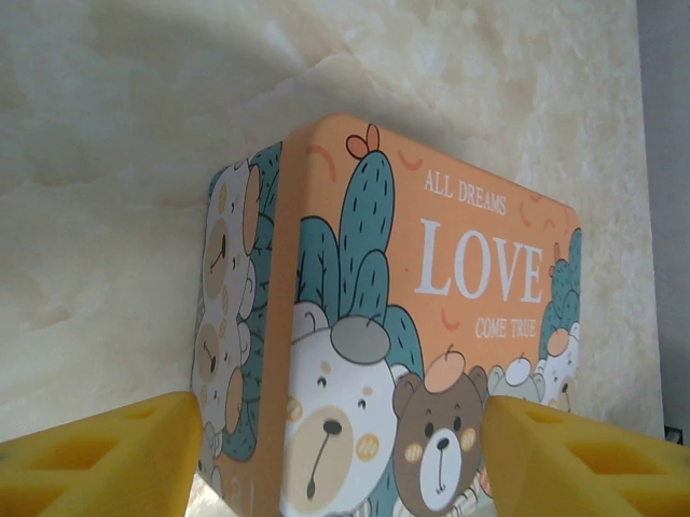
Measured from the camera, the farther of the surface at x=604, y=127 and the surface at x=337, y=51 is the surface at x=604, y=127.
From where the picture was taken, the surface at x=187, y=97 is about 16.4 cm away.
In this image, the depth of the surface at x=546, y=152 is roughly 35.0 cm.
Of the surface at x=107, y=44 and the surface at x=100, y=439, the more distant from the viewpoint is the surface at x=107, y=44.
